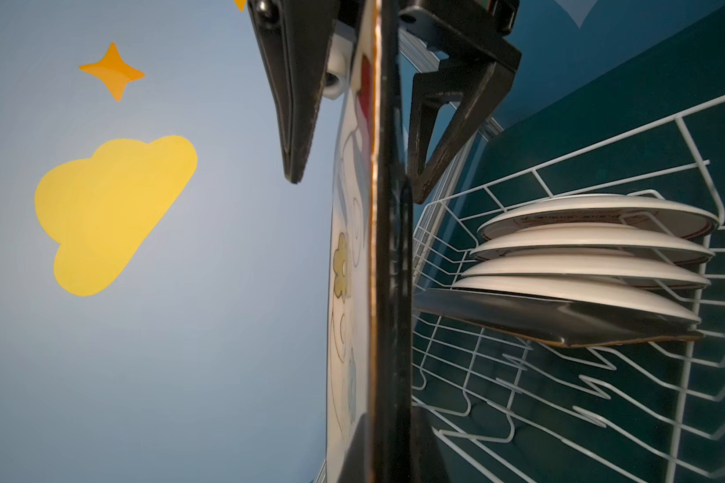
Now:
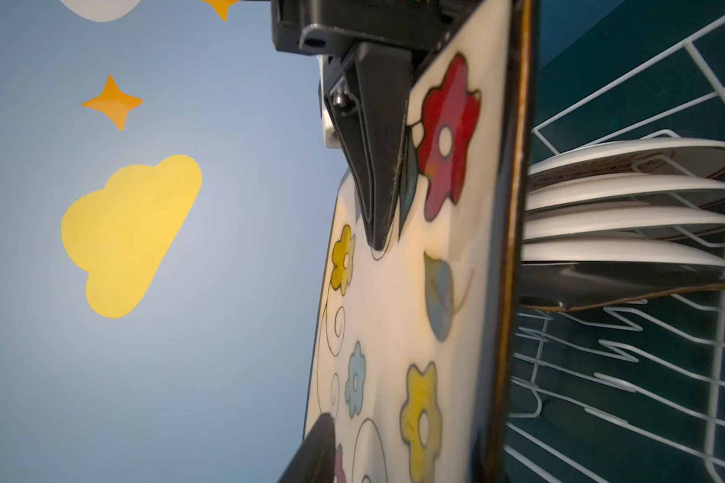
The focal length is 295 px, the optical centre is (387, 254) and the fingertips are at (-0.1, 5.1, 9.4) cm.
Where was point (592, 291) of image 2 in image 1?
[586, 330]
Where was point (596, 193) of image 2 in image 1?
[589, 239]
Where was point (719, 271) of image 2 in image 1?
[688, 324]
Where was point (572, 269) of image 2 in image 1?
[567, 307]
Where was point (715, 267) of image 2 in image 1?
[686, 320]
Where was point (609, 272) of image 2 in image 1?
[598, 314]
